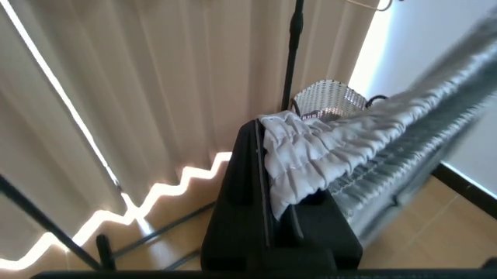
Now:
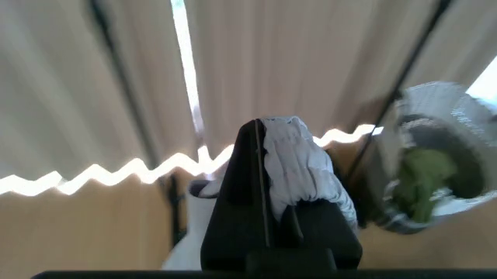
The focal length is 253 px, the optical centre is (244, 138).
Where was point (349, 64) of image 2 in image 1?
[246, 81]
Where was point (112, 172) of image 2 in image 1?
[17, 259]
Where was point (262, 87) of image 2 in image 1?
[169, 121]
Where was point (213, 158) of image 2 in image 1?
[139, 204]
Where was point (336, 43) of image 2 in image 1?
[228, 65]
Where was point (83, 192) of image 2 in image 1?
out of view
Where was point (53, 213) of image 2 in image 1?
out of view
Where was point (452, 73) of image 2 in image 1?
[334, 67]
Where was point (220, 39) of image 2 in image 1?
[108, 87]
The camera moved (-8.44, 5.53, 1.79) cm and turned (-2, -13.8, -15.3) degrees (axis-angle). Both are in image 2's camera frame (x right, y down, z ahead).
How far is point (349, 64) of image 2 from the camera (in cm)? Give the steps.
Match in image 1: (246, 81)
Lens distortion: small
Corrected for the turn = (246, 81) rotated by (2, 13.8, 15.3) degrees = (325, 80)
Shift in x = 325 − 349 = -24 px
Pixels from centre = 325 − 244 = 81 px
Depth = (focal length × move right − pixels from centre × move ahead) ÷ shift = (253 × (-8.44) − 81 × 1.79) ÷ (-24) = (-2135.32 − 144.99) ÷ (-24) = -2280.31 ÷ (-24) = 95.0 cm
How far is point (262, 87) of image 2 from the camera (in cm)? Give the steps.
Match in image 1: (169, 121)
Lens distortion: small
Corrected for the turn = (169, 121) rotated by (2, 13.8, 15.3) degrees = (239, 102)
Shift in x = 239 − 262 = -23 px
Pixels from centre = 239 − 244 = -5 px
Depth = (focal length × move right − pixels from centre × move ahead) ÷ shift = (253 × (-8.44) − (-5) × 1.79) ÷ (-23) = (-2135.32 − (-8.95)) ÷ (-23) = -2126.37 ÷ (-23) = 92.5 cm
